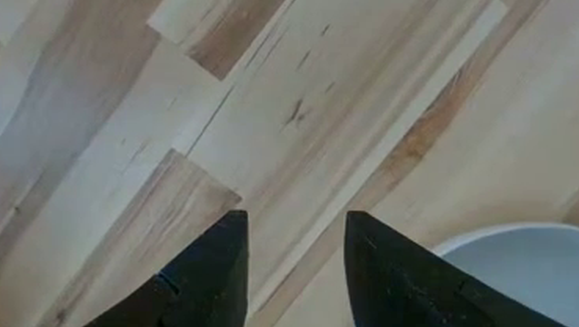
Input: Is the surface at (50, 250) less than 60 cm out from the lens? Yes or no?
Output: Yes.
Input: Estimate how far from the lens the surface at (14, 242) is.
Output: Somewhere near 24.7 cm.
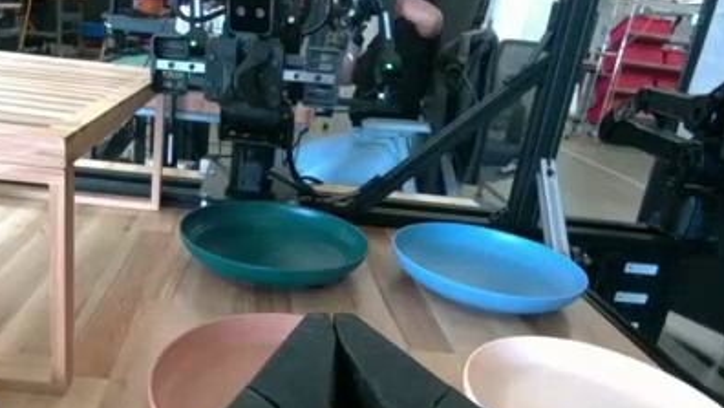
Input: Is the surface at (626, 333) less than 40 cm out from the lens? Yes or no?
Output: No.
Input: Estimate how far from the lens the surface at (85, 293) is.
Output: Somewhere near 48.4 cm.
